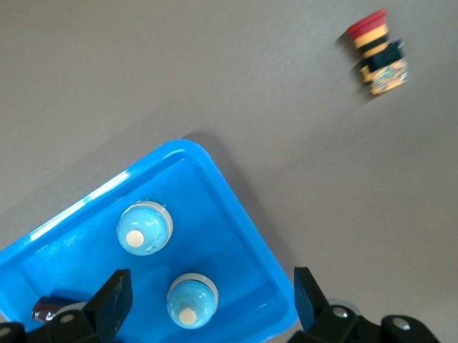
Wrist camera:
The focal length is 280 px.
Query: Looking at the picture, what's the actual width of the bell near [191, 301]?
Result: 61 millimetres.
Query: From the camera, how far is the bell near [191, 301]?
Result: 320 millimetres.
